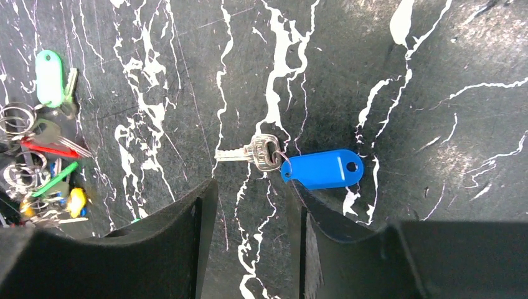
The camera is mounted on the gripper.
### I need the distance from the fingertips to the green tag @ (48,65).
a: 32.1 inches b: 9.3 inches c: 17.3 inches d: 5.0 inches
b

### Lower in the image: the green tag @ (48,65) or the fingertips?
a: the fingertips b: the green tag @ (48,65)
a

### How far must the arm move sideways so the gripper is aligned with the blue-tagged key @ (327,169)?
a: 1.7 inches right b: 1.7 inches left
a

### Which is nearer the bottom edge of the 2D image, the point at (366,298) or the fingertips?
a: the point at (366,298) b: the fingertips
a

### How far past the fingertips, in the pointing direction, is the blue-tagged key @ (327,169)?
0.3 inches

